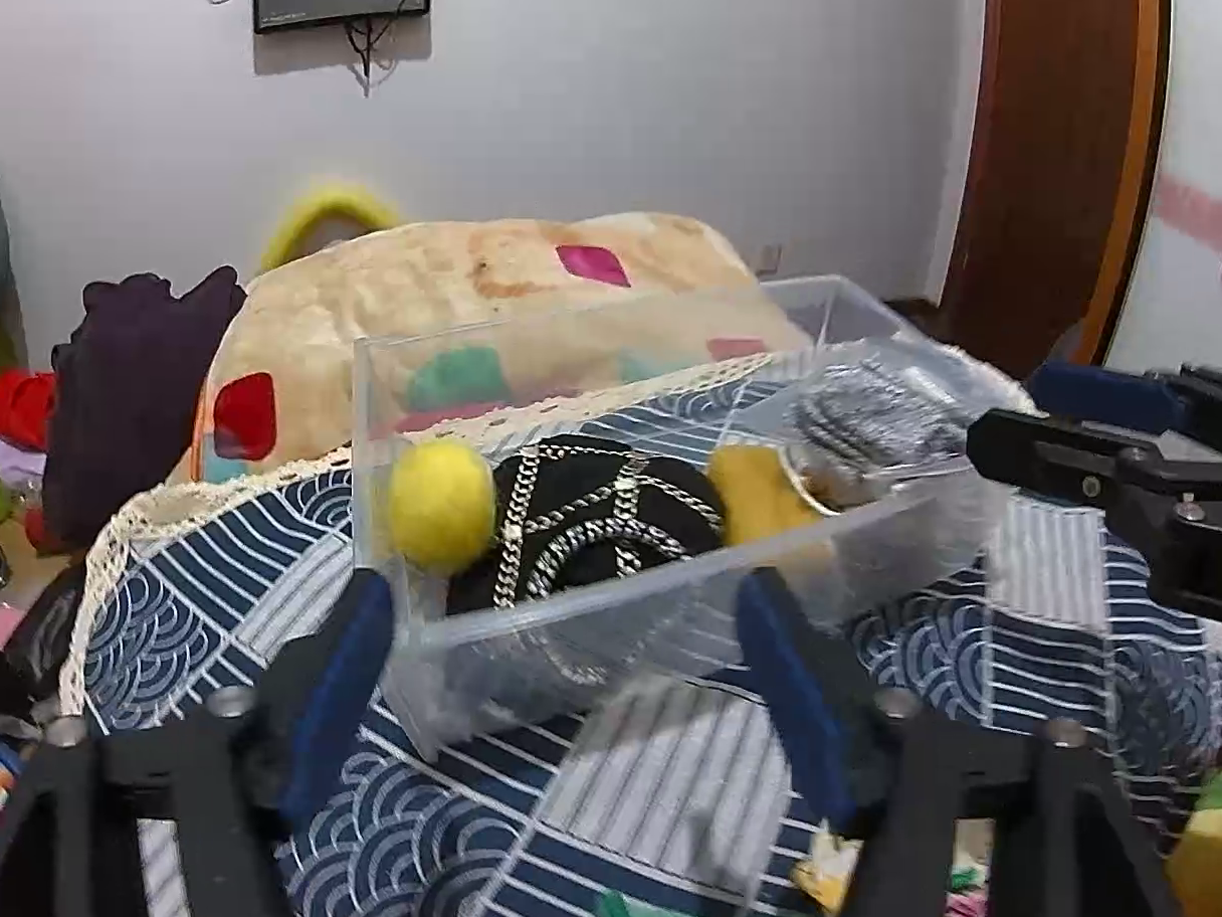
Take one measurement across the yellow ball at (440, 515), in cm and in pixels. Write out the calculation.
True size: about 5.0 cm
Opposite edges: (440, 439), (440, 576)
Apparent size = 576 - 439 = 137 px
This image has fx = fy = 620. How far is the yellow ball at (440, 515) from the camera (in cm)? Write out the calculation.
Distance = focal length * true size / apparent size = 620 * 5.0 / 137 = 22.6 cm
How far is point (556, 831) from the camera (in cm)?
16.7
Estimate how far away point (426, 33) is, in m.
1.214
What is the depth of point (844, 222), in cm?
188.6
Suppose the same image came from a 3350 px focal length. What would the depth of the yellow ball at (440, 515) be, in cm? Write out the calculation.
Distance = focal length * true size / apparent size = 3350 * 5.0 / 137 = 122.3 cm
